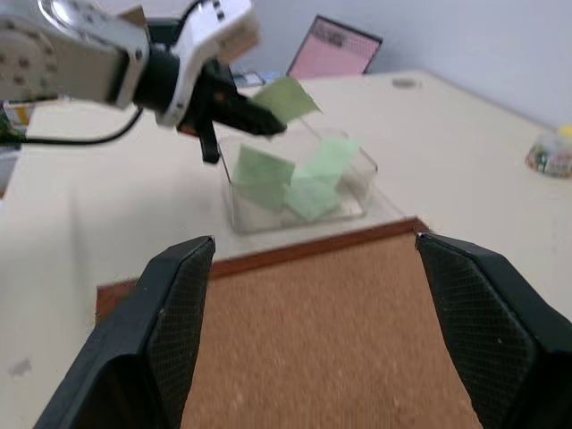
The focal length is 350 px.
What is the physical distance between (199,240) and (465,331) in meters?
0.07

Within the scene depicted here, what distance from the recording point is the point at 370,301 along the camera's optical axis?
27.5 cm

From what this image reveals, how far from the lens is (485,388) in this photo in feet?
0.23

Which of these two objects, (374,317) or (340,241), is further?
(340,241)

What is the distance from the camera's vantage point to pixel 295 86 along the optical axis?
1.057 feet

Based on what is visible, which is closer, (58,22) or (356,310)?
(58,22)

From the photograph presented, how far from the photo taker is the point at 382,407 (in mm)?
209

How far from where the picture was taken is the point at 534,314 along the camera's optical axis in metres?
0.06

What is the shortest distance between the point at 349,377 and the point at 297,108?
24.1 centimetres

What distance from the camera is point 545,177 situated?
0.47m

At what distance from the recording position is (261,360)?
235mm

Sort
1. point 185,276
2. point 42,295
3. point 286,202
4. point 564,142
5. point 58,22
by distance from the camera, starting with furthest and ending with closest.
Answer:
1. point 564,142
2. point 286,202
3. point 42,295
4. point 58,22
5. point 185,276

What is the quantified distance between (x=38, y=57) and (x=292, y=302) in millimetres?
238

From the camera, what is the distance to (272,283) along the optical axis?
29.3 centimetres

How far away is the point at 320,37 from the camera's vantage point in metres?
1.06

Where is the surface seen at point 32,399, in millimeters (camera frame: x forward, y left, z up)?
(223, 157, -119)

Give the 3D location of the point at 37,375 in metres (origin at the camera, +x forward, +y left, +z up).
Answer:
(0.235, 0.163, -0.109)

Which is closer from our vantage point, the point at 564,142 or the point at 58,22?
the point at 58,22

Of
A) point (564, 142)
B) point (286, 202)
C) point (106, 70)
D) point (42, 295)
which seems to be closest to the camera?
point (106, 70)

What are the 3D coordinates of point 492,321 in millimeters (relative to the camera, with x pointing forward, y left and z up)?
(66, -41, -20)

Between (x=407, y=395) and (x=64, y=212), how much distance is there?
14.43 inches

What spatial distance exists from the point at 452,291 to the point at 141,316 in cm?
6.8

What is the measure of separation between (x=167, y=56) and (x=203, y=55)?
0.099ft
